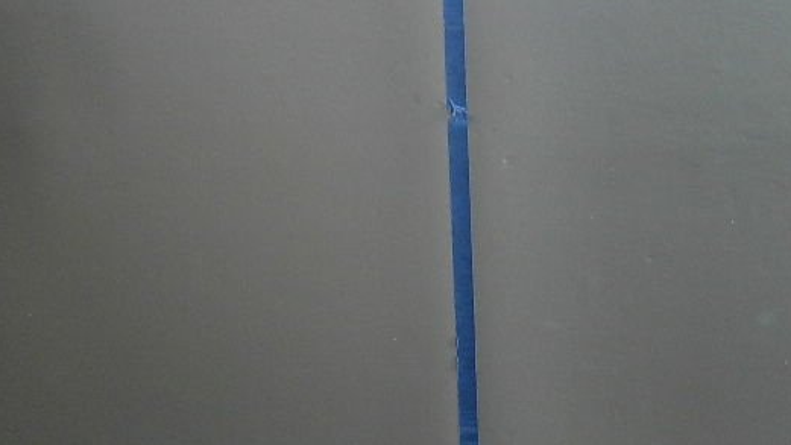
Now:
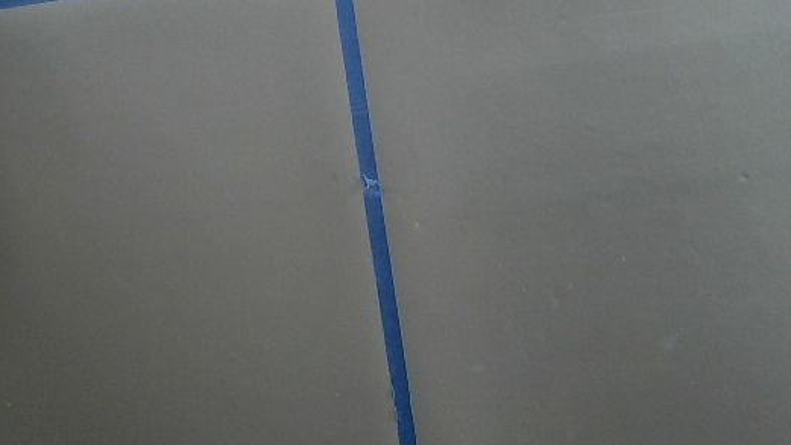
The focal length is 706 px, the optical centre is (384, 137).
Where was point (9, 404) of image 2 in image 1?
[31, 315]
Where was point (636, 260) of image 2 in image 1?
[746, 224]
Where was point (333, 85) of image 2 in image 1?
out of view
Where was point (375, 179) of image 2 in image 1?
[463, 107]
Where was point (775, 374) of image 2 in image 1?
out of view
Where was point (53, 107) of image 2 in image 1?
out of view
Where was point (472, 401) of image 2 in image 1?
[543, 359]
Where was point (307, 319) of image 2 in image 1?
[370, 254]
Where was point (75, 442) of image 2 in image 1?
[102, 362]
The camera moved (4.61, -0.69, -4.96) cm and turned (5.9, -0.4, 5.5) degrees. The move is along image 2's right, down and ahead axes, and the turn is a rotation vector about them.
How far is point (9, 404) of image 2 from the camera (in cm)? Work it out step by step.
Same point in image 1: (31, 315)
Lens distortion: small
Without the rotation = (31, 315) rotated by (-5.9, 0.4, -5.5) degrees = (48, 428)
Disparity in x = 48 - 9 = 39 px
Pixels from centre = 48 - 384 = -336 px
Depth = (focal length * move right - pixels from centre * move ahead) / disparity = (706 * 4.61 - (-336) * (-4.96)) / 39 = (3254.66 - 1666.56) / 39 = 1588.1 / 39 = 40.7 cm
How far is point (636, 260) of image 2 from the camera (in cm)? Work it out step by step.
Same point in image 1: (746, 224)
Lens distortion: small
Without the rotation = (746, 224) rotated by (-5.9, 0.4, -5.5) degrees = (768, 263)
Disparity in x = 768 - 636 = 132 px
Pixels from centre = 768 - 384 = 384 px
Depth = (focal length * move right - pixels from centre * move ahead) / disparity = (706 * 4.61 - 384 * (-4.96)) / 132 = (3254.66 - (-1904.64)) / 132 = 5159.3 / 132 = 39.1 cm
